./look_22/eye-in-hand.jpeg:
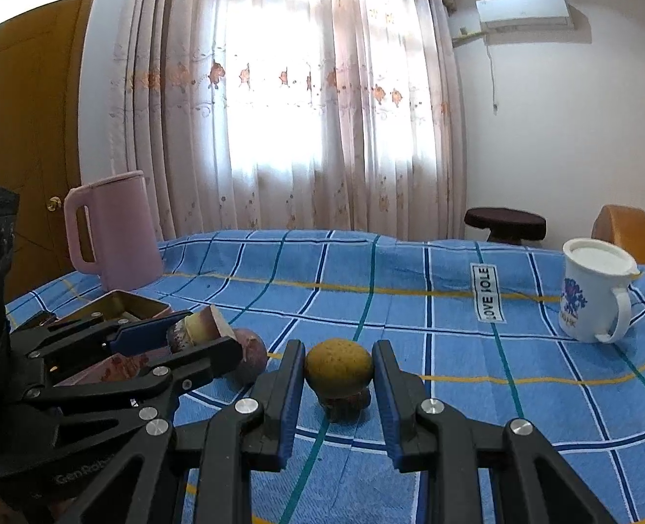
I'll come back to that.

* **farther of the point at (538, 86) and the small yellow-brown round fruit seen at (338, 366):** the point at (538, 86)
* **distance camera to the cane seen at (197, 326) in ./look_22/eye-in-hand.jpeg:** 145 mm
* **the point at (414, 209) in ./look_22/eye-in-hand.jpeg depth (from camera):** 2024 mm
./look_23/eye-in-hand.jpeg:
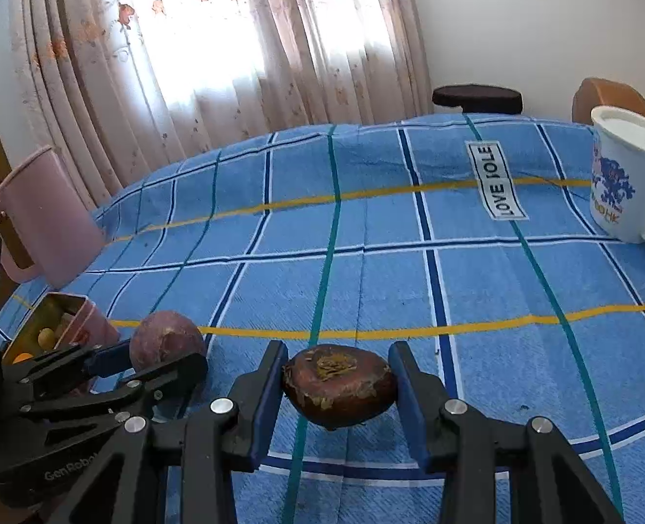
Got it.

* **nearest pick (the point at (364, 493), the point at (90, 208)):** the point at (364, 493)
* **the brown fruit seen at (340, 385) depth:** 94 mm
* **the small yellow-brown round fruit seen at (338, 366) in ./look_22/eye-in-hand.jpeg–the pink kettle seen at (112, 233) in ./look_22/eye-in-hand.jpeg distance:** 528 mm
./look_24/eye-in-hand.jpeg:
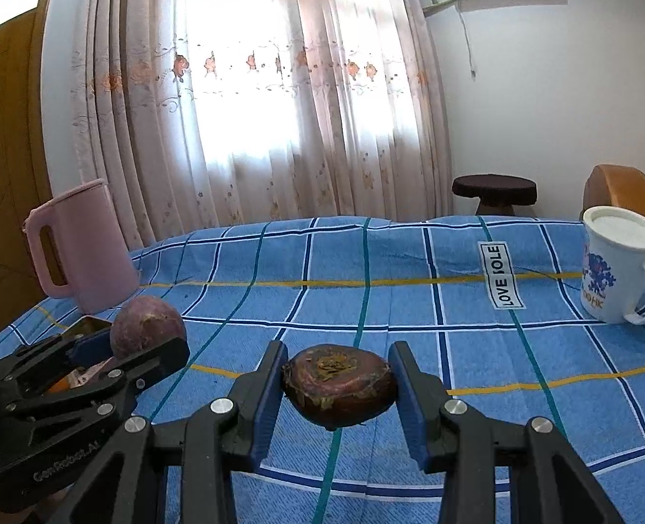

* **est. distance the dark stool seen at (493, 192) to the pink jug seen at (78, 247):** 1977 mm
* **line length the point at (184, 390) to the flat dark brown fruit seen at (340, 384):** 199 mm
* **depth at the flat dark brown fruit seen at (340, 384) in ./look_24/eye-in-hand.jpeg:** 94 mm
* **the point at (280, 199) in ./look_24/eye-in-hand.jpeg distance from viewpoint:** 1355 mm
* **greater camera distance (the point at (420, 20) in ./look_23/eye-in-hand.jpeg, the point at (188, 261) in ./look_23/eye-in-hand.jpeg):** the point at (420, 20) in ./look_23/eye-in-hand.jpeg
